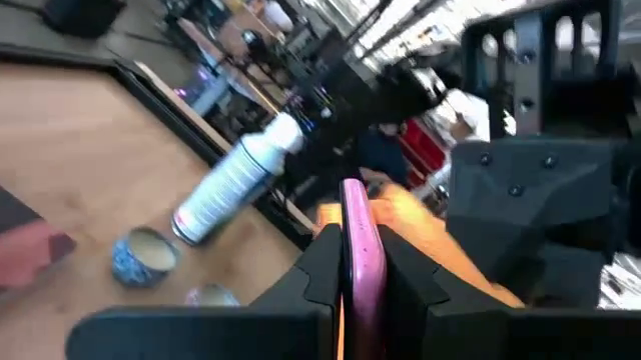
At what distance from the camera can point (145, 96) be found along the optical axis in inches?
24.46

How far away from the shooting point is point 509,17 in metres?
0.139

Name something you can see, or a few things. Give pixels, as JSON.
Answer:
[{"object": "cloth", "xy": [421, 225]}]

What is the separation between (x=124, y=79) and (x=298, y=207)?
1.391 feet

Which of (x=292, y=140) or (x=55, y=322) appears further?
(x=292, y=140)

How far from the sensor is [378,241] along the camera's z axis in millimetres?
87

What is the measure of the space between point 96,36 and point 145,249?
2.857 m

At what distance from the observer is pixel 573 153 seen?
0.133m

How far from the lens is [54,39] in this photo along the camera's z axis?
2.045 metres

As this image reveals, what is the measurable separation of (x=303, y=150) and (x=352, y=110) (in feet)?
0.408

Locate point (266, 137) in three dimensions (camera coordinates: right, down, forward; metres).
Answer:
(-0.071, -0.057, 0.412)

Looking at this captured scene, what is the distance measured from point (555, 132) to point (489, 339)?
0.472ft

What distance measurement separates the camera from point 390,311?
7.9 cm

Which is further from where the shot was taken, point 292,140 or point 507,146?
point 292,140

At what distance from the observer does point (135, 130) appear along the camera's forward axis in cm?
53.8

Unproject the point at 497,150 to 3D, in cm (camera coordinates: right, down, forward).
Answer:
(8.0, -1.5, 14.9)

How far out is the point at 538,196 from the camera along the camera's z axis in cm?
13.3

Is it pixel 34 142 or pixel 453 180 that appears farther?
pixel 34 142
